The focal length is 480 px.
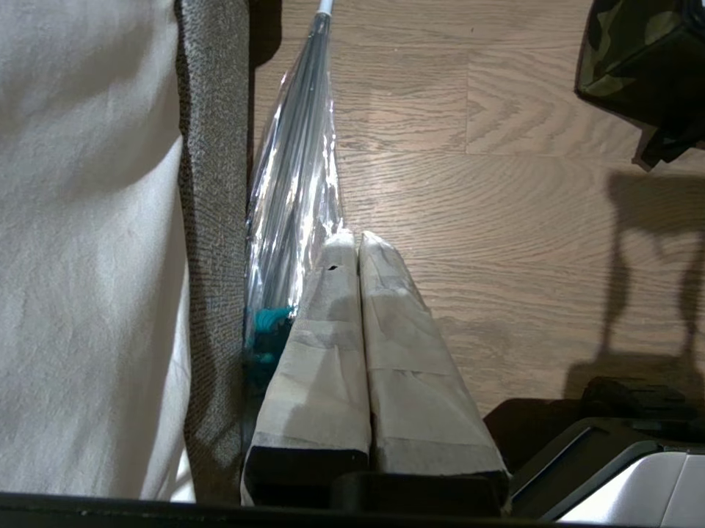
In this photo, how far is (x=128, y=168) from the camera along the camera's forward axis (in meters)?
0.191

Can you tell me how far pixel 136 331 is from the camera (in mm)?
171

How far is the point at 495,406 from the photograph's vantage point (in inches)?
23.80

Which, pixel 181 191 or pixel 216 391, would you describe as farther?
pixel 216 391

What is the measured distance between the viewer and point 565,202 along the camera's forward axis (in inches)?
24.10

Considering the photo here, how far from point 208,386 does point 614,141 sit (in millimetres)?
569

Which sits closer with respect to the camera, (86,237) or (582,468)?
(86,237)

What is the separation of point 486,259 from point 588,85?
0.241 m

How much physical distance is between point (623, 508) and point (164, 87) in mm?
398

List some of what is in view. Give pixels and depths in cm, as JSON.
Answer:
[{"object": "bag", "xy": [637, 54], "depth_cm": 51.3}]

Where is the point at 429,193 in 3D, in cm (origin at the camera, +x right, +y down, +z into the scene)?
(9.3, -8.8, 60.2)

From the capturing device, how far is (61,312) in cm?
13.1

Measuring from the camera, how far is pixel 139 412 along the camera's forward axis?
172 millimetres

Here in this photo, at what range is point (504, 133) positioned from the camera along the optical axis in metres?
0.609

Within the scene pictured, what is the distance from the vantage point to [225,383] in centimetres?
37.5

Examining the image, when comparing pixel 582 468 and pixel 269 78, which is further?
pixel 269 78

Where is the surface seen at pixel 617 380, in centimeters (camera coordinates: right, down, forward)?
(30.5, 13.5, 57.4)

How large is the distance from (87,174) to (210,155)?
16.3 cm
